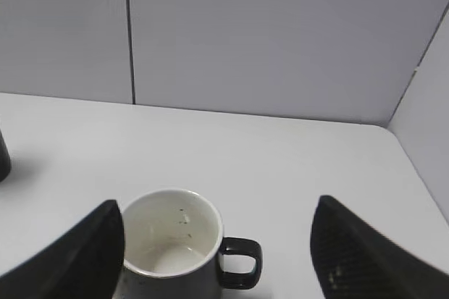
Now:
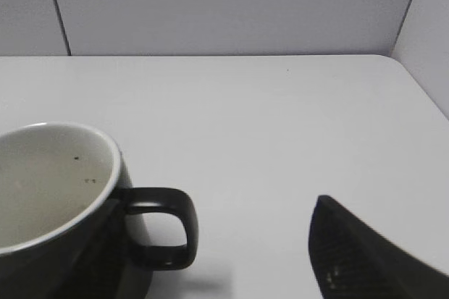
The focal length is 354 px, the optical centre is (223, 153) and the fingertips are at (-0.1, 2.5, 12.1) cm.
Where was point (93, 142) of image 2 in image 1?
[198, 202]
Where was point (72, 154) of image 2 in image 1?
[179, 207]
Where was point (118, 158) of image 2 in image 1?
[219, 217]
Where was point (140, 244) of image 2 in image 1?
[222, 271]
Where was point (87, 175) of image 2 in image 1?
[183, 220]
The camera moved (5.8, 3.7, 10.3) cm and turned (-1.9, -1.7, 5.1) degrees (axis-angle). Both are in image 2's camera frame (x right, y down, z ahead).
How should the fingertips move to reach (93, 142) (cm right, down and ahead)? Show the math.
In image 1: (198, 202)
Lens distortion: small
Corrected for the turn = (198, 202) rotated by (1.9, 1.7, -5.1) degrees = (213, 192)
Disparity in x = 213 - 93 = 120 px
Pixels from centre = 213 - 223 = -10 px
Depth = (focal length * move right - pixels from centre * move ahead) / disparity = (354 * 5.8 - (-10) * 10.3) / 120 = (2053.2 - (-103)) / 120 = 2156.2 / 120 = 18.0 cm
Right of the camera = (x - centre x) * depth / focal length = (93 - 223) * 18.0 / 354 = -6.6 cm
Down from the camera = (y - centre y) * depth / focal length = (142 - 153) * 18.0 / 354 = -0.6 cm
From the fingertips = (right, down, depth) - fingertips = (-6.6, -0.6, 18.0) - (-0.1, 2.5, 12.1) = (-6.5, -3.1, 5.9) cm
Would the fingertips close on that exact spot? no
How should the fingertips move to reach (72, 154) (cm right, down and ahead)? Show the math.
In image 1: (179, 207)
Lens distortion: small
Corrected for the turn = (179, 207) rotated by (1.9, 1.7, -5.1) degrees = (194, 198)
Disparity in x = 194 - 72 = 122 px
Pixels from centre = 194 - 223 = -29 px
Depth = (focal length * move right - pixels from centre * move ahead) / disparity = (354 * 5.8 - (-29) * 10.3) / 122 = (2053.2 - (-298.7)) / 122 = 2351.9 / 122 = 19.3 cm
Right of the camera = (x - centre x) * depth / focal length = (72 - 223) * 19.3 / 354 = -8.2 cm
Down from the camera = (y - centre y) * depth / focal length = (154 - 153) * 19.3 / 354 = 0.1 cm
From the fingertips = (right, down, depth) - fingertips = (-8.2, 0.1, 19.3) - (-0.1, 2.5, 12.1) = (-8.1, -2.4, 7.2) cm
Would the fingertips close on that exact spot? no
